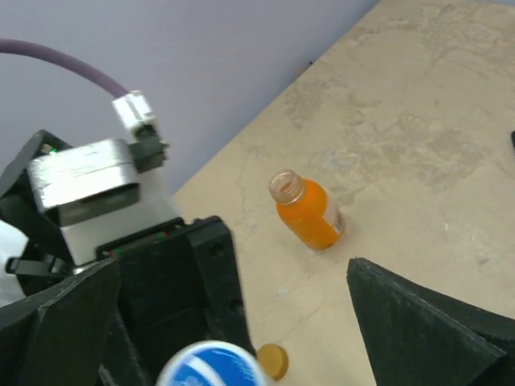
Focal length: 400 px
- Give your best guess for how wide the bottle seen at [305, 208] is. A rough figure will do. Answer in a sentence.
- The bottle seen at [305, 208] is roughly 0.06 meters across.
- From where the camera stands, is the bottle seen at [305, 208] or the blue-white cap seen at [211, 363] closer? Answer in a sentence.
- Out of the bottle seen at [305, 208] and the blue-white cap seen at [211, 363], closest to the camera is the blue-white cap.
